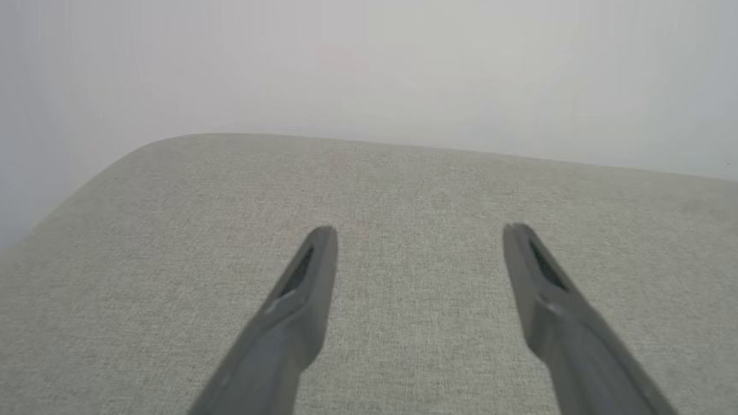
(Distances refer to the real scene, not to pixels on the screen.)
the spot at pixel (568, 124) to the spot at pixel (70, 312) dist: 24.0 inches
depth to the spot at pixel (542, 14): 19.9 inches
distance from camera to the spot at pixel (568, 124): 23.4 inches
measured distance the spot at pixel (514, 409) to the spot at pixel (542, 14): 19.2 inches
